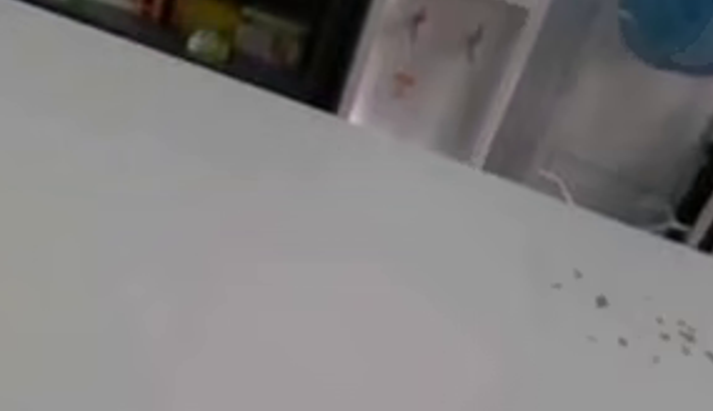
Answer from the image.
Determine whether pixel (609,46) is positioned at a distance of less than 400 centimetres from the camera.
yes
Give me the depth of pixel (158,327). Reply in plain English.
Somewhere near 36.9 centimetres.
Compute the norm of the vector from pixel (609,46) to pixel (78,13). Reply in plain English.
Best guess: 115.2 centimetres.
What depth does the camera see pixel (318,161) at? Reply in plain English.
Its depth is about 59.4 centimetres.
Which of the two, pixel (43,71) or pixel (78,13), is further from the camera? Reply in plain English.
The more distant is pixel (78,13).
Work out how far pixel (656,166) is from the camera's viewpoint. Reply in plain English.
Close to 196.8 centimetres.
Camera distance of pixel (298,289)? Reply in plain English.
Estimated at 43.7 centimetres.
